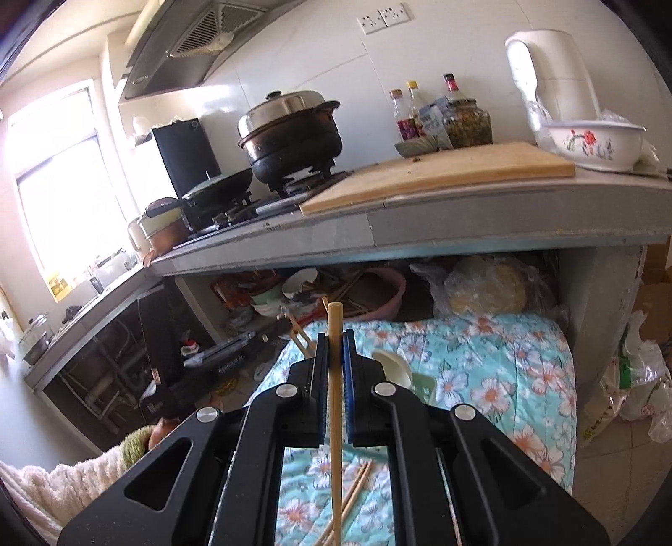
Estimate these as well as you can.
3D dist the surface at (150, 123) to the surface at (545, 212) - 190.5 centimeters.
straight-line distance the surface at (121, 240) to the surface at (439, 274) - 191.0 centimeters.
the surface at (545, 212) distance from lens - 23.9 centimeters.
